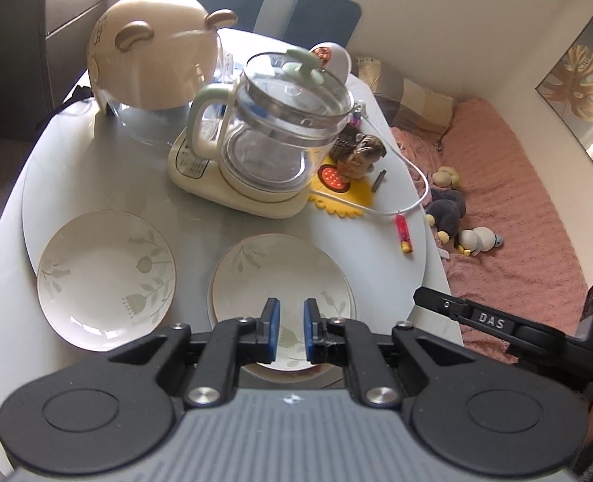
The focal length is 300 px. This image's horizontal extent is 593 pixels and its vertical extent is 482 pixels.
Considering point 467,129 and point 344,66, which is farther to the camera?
point 467,129

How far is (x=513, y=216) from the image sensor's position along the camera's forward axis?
1260 mm

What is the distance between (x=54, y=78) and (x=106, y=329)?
4.346 feet

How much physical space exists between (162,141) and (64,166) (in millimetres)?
182

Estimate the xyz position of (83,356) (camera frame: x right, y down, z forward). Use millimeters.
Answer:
(-266, 146, 292)

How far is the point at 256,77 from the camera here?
31.5 centimetres

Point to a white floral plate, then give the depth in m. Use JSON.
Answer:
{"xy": [282, 277], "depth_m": 0.415}

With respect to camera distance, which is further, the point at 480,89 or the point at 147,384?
the point at 480,89

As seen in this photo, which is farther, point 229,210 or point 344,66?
point 344,66

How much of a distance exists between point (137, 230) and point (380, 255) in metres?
0.40

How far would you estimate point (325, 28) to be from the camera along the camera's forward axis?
4.231 feet

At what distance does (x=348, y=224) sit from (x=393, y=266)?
111 mm

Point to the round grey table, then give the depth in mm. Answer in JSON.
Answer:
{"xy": [104, 184], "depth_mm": 395}

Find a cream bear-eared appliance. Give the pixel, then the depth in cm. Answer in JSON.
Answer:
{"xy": [153, 67], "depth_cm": 35.3}

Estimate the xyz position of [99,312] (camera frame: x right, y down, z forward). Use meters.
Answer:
(-0.241, 0.088, 0.309)

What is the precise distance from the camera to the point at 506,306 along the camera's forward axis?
1.17 m

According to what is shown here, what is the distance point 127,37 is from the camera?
0.30m

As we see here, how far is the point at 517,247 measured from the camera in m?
1.21

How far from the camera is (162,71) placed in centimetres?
36.4

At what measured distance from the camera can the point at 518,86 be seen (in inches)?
54.46

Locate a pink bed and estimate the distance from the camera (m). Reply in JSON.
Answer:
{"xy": [528, 208], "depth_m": 1.211}
